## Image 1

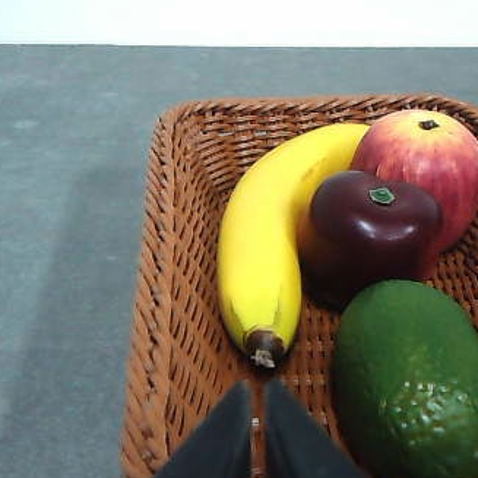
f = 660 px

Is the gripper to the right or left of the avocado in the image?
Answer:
Left.
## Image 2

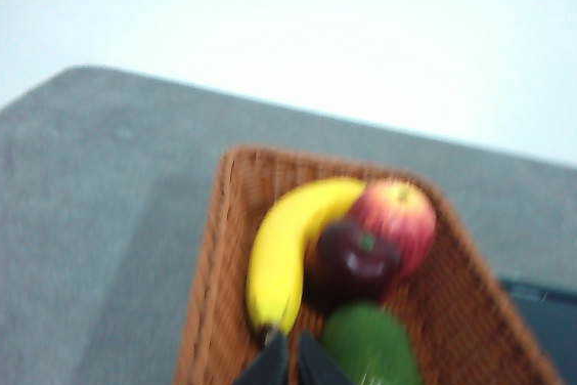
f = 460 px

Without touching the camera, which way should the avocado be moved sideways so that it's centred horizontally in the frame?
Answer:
Left.
